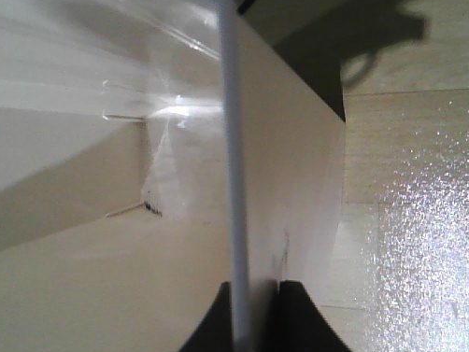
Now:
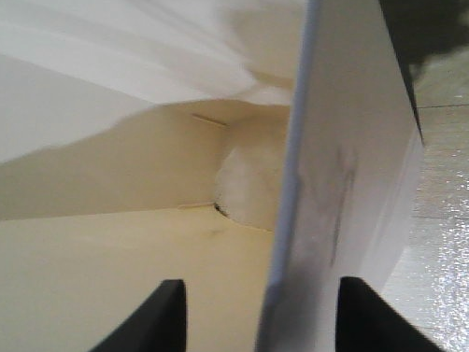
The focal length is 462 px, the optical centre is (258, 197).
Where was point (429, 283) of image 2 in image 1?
[357, 265]
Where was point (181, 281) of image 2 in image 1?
on the gripper
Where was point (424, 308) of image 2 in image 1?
[354, 289]
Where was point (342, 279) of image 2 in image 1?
on the gripper
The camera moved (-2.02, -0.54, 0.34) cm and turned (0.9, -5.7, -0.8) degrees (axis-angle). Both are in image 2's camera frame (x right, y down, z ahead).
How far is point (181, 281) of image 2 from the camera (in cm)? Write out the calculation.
In image 1: it moves with the camera, so can't triangulate
Depth ~ 11.6 cm
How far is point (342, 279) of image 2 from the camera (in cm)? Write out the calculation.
In image 1: it moves with the camera, so can't triangulate
Depth ~ 11.8 cm
